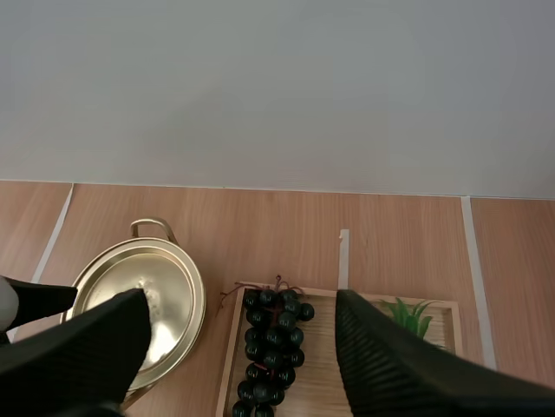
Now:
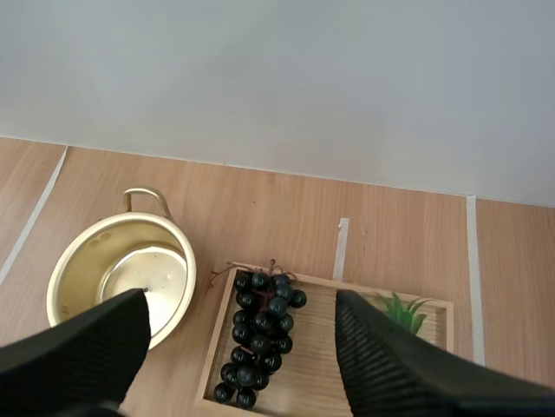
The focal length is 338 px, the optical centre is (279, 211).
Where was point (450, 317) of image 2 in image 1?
[456, 317]
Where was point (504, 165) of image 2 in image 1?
[492, 164]
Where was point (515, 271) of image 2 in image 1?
[516, 266]
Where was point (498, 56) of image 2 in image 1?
[468, 67]
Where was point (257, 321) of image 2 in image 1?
[268, 337]
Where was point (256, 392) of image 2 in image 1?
[273, 407]
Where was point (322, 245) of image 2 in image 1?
[325, 257]
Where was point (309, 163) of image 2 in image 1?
[305, 179]
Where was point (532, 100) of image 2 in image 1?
[508, 103]
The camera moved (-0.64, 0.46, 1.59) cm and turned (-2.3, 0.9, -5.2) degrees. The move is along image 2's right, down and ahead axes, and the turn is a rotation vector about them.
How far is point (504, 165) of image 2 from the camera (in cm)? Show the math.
In image 1: (492, 164)
Lens distortion: small
With the camera's turn undone = (492, 164) rotated by (2.3, -0.9, 5.2) degrees = (490, 170)
Parallax in x = 490 − 504 = -14 px
Pixels from centre = 490 − 279 = 211 px
Depth = (focal length × move right − pixels from centre × move ahead) ÷ parallax = (338 × (-0.64) − 211 × 1.59) ÷ (-14) = (-216.32 − 335.49) ÷ (-14) = -551.81 ÷ (-14) = 39.4 cm
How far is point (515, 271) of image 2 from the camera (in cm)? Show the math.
In image 1: (516, 266)
Lens distortion: small
With the camera's turn undone = (516, 266) rotated by (2.3, -0.9, 5.2) degrees = (501, 272)
Parallax in x = 501 − 515 = -14 px
Pixels from centre = 501 − 279 = 222 px
Depth = (focal length × move right − pixels from centre × move ahead) ÷ parallax = (338 × (-0.64) − 222 × 1.59) ÷ (-14) = (-216.32 − 352.98) ÷ (-14) = -569.3 ÷ (-14) = 40.7 cm
